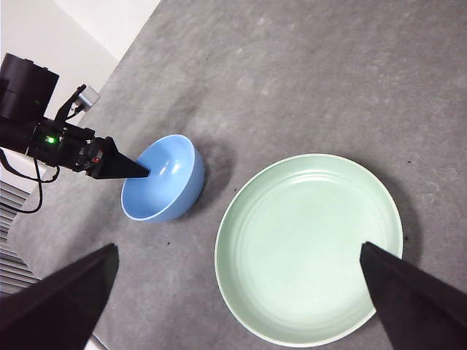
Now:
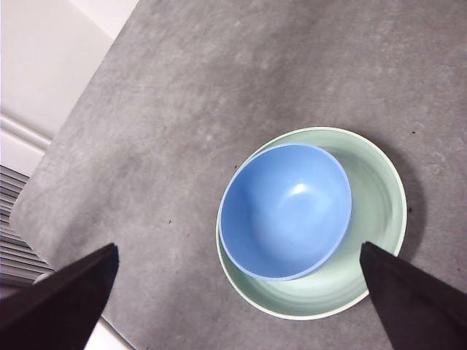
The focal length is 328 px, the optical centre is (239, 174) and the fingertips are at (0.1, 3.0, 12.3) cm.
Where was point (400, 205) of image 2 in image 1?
[397, 233]
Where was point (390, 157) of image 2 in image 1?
[386, 186]
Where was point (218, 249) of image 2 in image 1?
[216, 271]
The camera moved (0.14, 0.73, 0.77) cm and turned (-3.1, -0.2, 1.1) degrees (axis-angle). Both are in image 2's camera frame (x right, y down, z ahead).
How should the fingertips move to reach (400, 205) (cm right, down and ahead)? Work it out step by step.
Match in image 1: (397, 233)
Lens distortion: small
With the camera's turn undone = (397, 233) rotated by (3.1, 0.2, -1.1) degrees = (398, 212)
Disparity in y = 212 − 205 = 7 px, too small to triangulate
Estimated depth ≈ 28.6 cm
Right of the camera = (x − centre x) × depth ÷ focal length = (400 − 239) × 28.6 ÷ 328 = 14.0 cm
Down from the camera = (y − centre y) × depth ÷ focal length = (205 − 174) × 28.6 ÷ 328 = 2.7 cm
From the fingertips = (right, down, depth) − fingertips = (14.0, 2.7, 28.6) − (0.1, 3.0, 12.3) = (13.9, -0.3, 16.3) cm
Would closing now pinch that exact spot? no
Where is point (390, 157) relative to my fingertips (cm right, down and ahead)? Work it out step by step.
Match in image 1: (386, 186)
Lens distortion: small
With the camera's turn undone = (386, 186) rotated by (3.1, 0.2, -1.1) degrees = (387, 165)
Disparity in y = 165 − 157 = 8 px, too small to triangulate
Estimated depth ≈ 33.4 cm
Right of the camera ≈ 15.2 cm
Down from the camera ≈ -1.6 cm
From the fingertips = (right, down, depth) − fingertips = (15.2, -1.6, 33.4) − (0.1, 3.0, 12.3) = (15.1, -4.6, 21.1) cm
Would closing now pinch that exact spot? no
